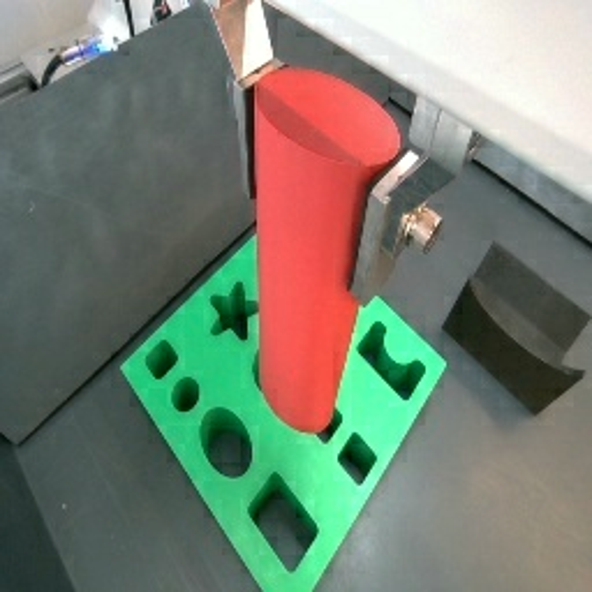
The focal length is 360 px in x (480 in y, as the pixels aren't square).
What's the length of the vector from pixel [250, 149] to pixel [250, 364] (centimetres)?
23.4cm.
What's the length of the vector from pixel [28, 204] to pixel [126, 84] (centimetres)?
14.0cm.
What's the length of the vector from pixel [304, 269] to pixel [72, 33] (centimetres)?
83.3cm.
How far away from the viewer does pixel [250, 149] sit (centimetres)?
15.4cm.
